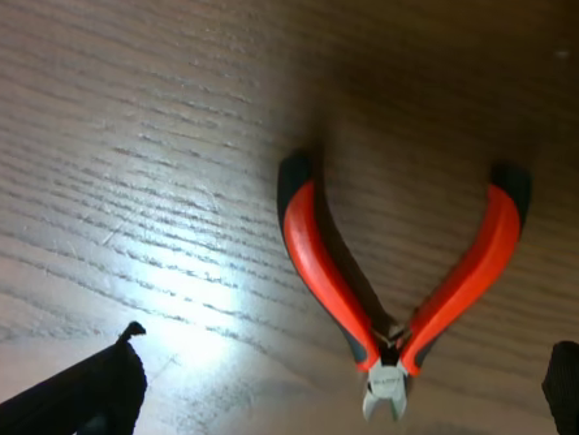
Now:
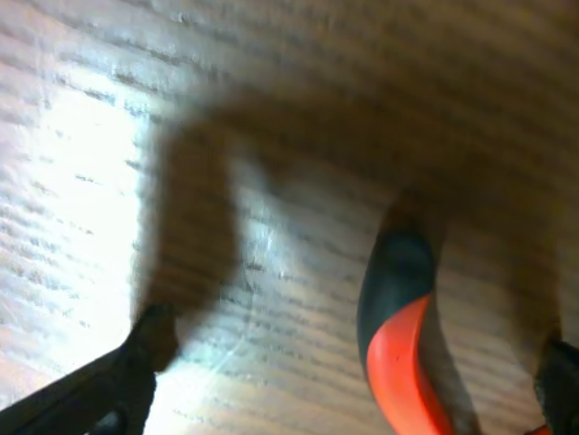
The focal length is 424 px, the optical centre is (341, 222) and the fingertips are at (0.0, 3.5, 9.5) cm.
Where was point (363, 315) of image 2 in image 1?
[279, 206]
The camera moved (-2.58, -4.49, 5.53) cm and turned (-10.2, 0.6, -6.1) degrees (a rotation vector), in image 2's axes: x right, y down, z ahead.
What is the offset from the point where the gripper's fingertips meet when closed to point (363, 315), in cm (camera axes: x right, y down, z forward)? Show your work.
Match in image 1: (279, 206)
Lens distortion: small
With the camera's turn undone = (279, 206) rotated by (10.2, -0.6, 6.1) degrees = (279, 122)
Shift in y = 122 − 315 = -193 px
Pixels from centre = 122 − 222 = -100 px
Depth = (focal length × move down − pixels from centre × move ahead) ÷ shift = (424 × (-4.49) − (-100) × 5.53) ÷ (-193) = (-1903.76 − (-553)) ÷ (-193) = -1350.76 ÷ (-193) = 7.0 cm
Right of the camera = (x − centre x) × depth ÷ focal length = (363 − 341) × 7.0 ÷ 424 = 0.4 cm
Down from the camera = (y − centre y) × depth ÷ focal length = (315 − 222) × 7.0 ÷ 424 = 1.5 cm
From the fingertips = (right, down, depth) − fingertips = (0.4, 1.5, 7.0) − (0.0, 3.5, 9.5) = (0.4, -2.0, -2.5) cm
Is that point where the fingertips would close? no
